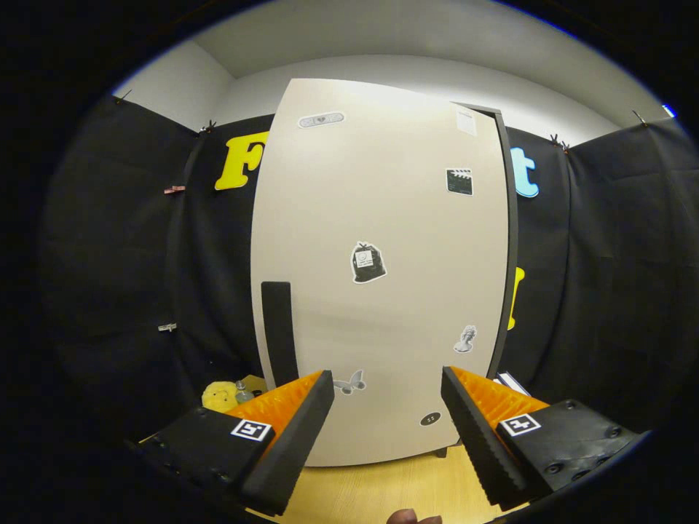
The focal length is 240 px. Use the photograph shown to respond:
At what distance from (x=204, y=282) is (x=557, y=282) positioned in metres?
1.372

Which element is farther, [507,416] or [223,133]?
[223,133]

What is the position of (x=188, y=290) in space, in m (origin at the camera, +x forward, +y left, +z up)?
(0.792, 0.650, -0.116)

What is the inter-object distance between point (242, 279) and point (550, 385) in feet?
4.361

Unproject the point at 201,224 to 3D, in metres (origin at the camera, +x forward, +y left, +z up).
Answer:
(0.811, 0.598, 0.174)

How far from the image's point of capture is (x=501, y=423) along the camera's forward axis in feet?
0.193

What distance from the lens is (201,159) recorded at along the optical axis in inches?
32.53

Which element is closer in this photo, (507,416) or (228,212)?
(507,416)

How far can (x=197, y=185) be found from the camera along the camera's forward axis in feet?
2.697

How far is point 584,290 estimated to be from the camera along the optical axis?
1.871 ft

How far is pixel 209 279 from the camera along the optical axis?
2.625 feet

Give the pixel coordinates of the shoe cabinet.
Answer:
(379, 291)

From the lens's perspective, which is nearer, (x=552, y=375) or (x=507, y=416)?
(x=507, y=416)

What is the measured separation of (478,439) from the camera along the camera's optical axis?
0.204 ft

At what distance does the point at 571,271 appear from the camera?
637 mm

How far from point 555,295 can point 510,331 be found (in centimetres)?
26.1

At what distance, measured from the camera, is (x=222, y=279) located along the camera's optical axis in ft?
2.630

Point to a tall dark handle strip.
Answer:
(278, 331)

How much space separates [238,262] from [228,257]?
0.052 meters

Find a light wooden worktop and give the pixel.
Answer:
[379,491]
